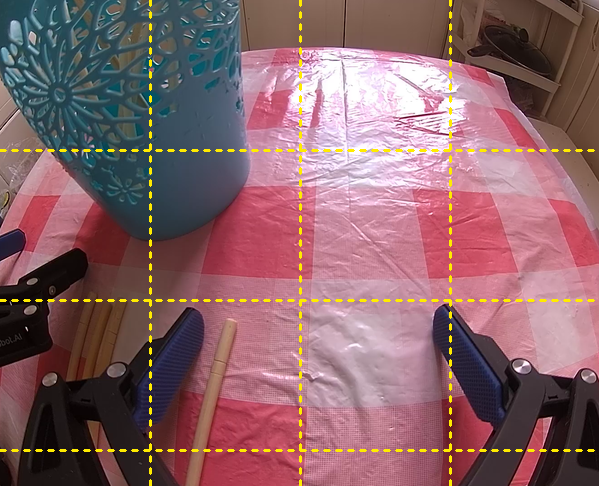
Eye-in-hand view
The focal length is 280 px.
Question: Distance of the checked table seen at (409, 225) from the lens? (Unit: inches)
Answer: Relative to the camera, the checked table seen at (409, 225) sits at a depth of 5.3 inches.

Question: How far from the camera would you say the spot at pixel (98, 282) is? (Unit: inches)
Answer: Seen from the camera, the spot at pixel (98, 282) lies at a depth of 5.1 inches.

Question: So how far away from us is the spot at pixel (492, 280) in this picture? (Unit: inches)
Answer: From where the picture was taken, the spot at pixel (492, 280) is about 4.5 inches away.

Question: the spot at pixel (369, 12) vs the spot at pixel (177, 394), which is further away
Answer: Of the spot at pixel (369, 12) and the spot at pixel (177, 394), the camera is farther from the spot at pixel (369, 12).

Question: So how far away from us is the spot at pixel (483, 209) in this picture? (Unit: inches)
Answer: The spot at pixel (483, 209) sits 5.4 inches from the camera.

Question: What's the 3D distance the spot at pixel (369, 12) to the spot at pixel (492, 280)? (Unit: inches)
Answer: Measured point to point, the spot at pixel (369, 12) and the spot at pixel (492, 280) are 39.1 inches apart.

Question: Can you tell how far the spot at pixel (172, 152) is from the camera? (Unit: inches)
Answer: From the lens, the spot at pixel (172, 152) is about 3.9 inches away.

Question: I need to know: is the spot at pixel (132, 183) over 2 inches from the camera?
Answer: Yes

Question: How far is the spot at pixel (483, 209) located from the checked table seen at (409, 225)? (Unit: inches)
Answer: Measured in 3D, the distance from the spot at pixel (483, 209) to the checked table seen at (409, 225) is 2.0 inches.

